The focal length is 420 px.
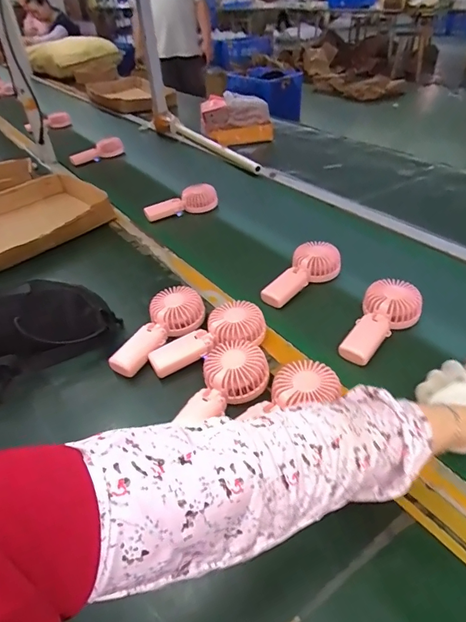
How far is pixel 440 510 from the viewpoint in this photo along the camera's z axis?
0.432 meters

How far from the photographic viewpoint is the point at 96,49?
1850 mm

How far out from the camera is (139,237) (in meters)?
0.912

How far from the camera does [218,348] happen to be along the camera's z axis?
0.586m

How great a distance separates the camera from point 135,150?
4.697 feet

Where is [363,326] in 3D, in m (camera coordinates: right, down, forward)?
(0.199, 0.024, 0.637)

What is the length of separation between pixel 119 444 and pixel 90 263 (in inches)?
25.87

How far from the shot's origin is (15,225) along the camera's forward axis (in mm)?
1002

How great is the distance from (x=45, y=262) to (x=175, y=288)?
341 mm

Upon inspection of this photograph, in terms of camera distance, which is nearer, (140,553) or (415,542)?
(140,553)

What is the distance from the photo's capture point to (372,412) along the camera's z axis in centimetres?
36.8

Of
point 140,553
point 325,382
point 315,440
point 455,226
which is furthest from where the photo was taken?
point 455,226

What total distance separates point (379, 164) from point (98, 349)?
926 mm

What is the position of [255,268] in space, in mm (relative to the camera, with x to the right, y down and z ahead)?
(61, -113, 1121)

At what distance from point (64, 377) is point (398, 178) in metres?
0.953

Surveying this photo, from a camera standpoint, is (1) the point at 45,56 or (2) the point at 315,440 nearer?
(2) the point at 315,440

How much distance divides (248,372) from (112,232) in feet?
1.849

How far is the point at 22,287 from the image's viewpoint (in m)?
0.676

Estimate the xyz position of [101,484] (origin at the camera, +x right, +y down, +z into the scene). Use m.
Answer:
(-0.069, 0.091, 0.221)

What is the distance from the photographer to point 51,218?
1046mm

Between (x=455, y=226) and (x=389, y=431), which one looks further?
(x=455, y=226)

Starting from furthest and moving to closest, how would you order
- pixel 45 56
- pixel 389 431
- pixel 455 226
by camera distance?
pixel 45 56 > pixel 455 226 > pixel 389 431

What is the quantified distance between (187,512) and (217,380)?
0.312m
